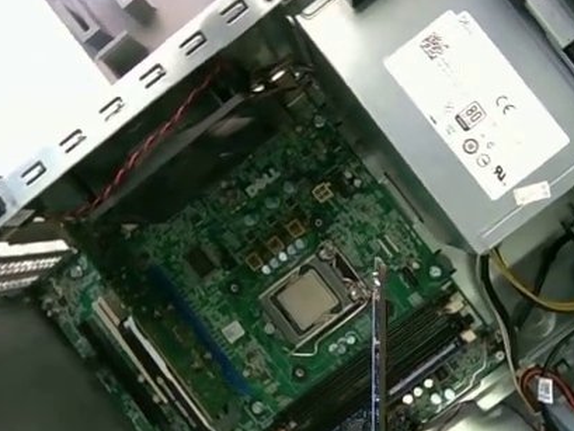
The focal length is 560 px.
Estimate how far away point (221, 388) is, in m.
0.35
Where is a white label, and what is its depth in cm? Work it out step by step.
Location: (452, 72)
Endpoints: (421, 31), (532, 172)
Apparent span = √((532 − 421)² + (172 − 31)²) = 179 px
Actual span ≈ 7.8 cm
Depth = focal length × actual span / apparent span = 560 × 7.8 / 179 = 24.4 cm
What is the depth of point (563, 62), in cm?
23.7
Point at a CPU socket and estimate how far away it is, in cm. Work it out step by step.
Location: (322, 291)
Endpoints: (276, 329), (351, 269)
Apparent span = √((351 − 276)² + (329 − 269)²) = 96 px
Actual span ≈ 6.6 cm
Depth = focal length × actual span / apparent span = 560 × 6.6 / 96 = 38.5 cm
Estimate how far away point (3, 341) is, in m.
0.35
